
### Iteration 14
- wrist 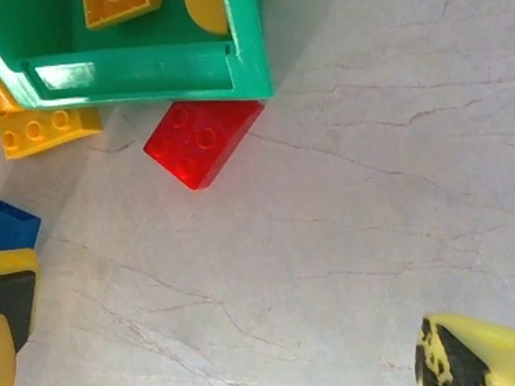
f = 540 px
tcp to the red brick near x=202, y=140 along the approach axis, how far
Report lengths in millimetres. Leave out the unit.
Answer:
142

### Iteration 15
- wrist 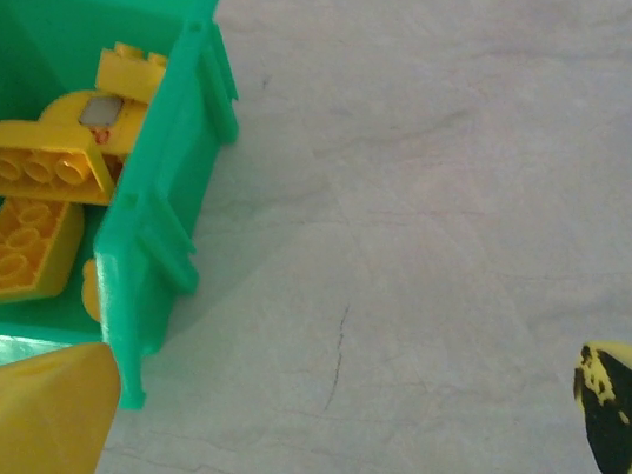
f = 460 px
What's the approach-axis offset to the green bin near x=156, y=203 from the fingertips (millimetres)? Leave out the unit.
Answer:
76
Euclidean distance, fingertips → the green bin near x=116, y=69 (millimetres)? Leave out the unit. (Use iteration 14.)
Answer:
153
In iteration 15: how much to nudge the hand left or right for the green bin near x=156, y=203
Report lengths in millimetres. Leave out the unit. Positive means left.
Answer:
66
